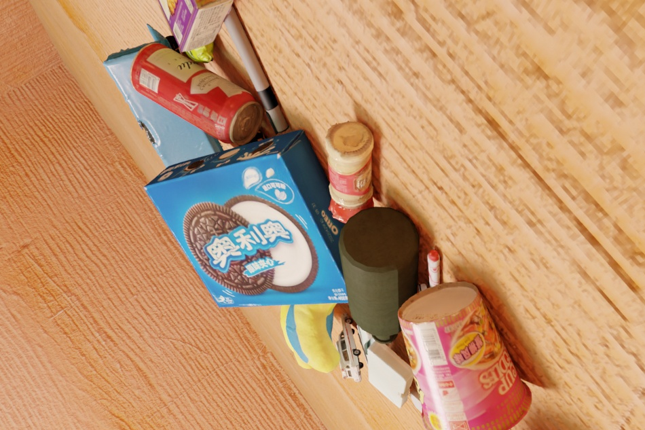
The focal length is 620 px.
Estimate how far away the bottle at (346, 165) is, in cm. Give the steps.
Endpoints: (346, 121), (346, 222)
Real size ≈ 9.0 cm
Size in the image = 222 - 121 = 101 px
Distance from the camera = focal length × real size / size in the image = 620 × 9.0 / 101 = 55.2 cm
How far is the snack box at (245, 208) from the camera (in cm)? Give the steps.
Endpoints: (164, 221), (326, 176)
Real size ≈ 20.2 cm
Size in the image = √((326 - 164)² + (221 - 176)²) = 168 px
Distance from the camera = focal length × real size / size in the image = 620 × 20.2 / 168 = 74.5 cm
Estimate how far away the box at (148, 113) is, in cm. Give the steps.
Endpoints: (146, 24), (221, 151)
Real size ≈ 21.3 cm
Size in the image = √((221 - 146)² + (151 - 24)²) = 147 px
Distance from the camera = focal length × real size / size in the image = 620 × 21.3 / 147 = 89.8 cm
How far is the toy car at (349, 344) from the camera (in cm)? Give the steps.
Endpoints: (343, 315), (356, 382)
Real size ≈ 10.5 cm
Size in the image = √((356 - 343)² + (382 - 315)²) = 68 px
Distance from the camera = focal length × real size / size in the image = 620 × 10.5 / 68 = 95.7 cm
